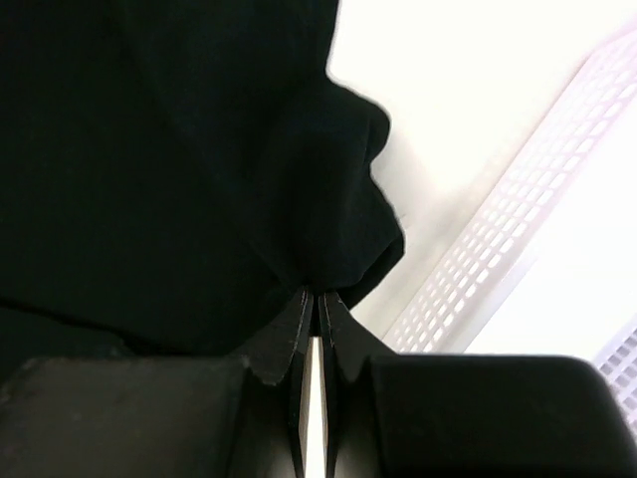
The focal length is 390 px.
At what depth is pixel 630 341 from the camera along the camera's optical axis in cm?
33.9

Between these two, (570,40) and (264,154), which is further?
(570,40)

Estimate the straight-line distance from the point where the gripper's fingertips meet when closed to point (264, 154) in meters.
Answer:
0.099

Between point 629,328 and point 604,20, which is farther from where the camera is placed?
point 629,328

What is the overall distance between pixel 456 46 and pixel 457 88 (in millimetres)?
25

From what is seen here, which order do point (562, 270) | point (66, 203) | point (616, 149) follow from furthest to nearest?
point (562, 270) → point (66, 203) → point (616, 149)

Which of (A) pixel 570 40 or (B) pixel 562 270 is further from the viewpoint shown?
(B) pixel 562 270

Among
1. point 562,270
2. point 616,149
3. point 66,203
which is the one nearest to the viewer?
point 616,149

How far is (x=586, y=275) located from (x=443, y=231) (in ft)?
0.470

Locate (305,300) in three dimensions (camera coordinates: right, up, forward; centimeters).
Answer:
(-0.3, -2.0, 12.4)

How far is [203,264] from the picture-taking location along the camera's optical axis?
26.0 cm

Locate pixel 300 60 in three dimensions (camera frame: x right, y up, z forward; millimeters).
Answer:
(-8, 96, 212)

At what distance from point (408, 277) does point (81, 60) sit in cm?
25.2

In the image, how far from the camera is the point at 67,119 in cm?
21.9

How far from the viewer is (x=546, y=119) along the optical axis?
265 millimetres

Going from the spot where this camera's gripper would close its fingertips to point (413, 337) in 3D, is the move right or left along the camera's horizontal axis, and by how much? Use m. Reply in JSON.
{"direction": "right", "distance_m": 0.066}

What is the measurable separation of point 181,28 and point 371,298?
21.6 centimetres

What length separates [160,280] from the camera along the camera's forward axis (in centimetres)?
26.1

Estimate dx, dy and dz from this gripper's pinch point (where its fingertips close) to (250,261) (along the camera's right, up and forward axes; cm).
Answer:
(-4.3, 0.5, 11.3)

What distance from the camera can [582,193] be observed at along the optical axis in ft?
0.671

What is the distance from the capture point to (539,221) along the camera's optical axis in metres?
0.209

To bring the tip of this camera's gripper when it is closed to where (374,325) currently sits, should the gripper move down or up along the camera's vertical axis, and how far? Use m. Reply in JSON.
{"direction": "down", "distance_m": 0.049}

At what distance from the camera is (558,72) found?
261mm

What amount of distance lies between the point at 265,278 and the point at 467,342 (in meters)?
0.134

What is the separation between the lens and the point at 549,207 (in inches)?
8.22

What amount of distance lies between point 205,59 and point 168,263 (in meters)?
0.128

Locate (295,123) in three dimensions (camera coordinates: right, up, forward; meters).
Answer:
(-0.010, 0.060, 0.207)
